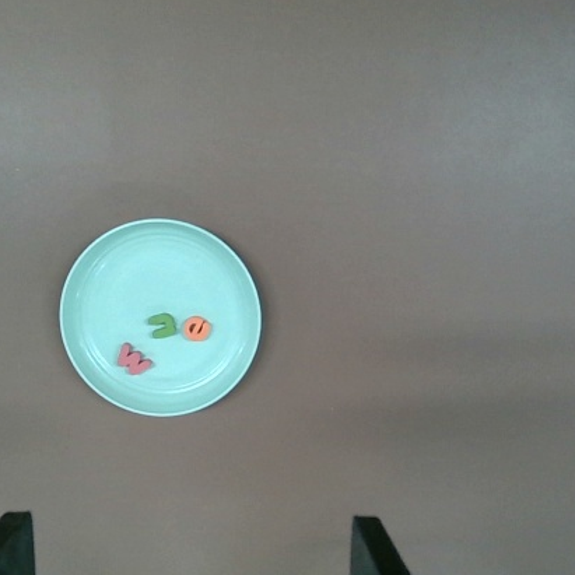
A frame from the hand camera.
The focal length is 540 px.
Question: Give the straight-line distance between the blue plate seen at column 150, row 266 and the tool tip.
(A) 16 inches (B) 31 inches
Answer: (A)

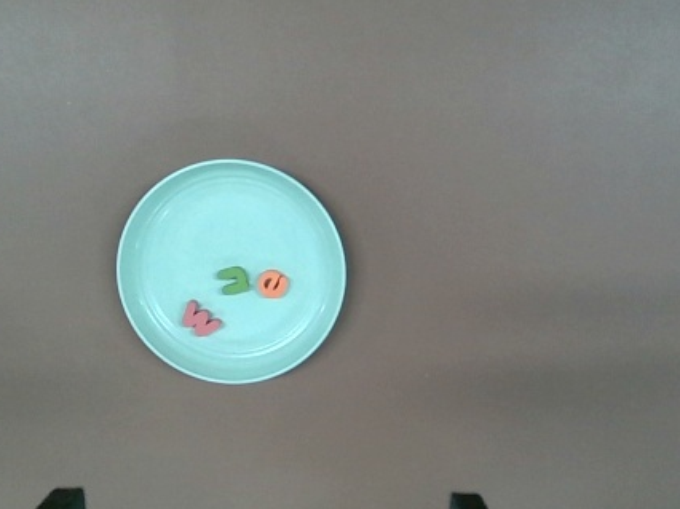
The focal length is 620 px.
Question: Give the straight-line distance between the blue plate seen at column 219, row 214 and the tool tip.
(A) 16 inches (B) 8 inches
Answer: (A)

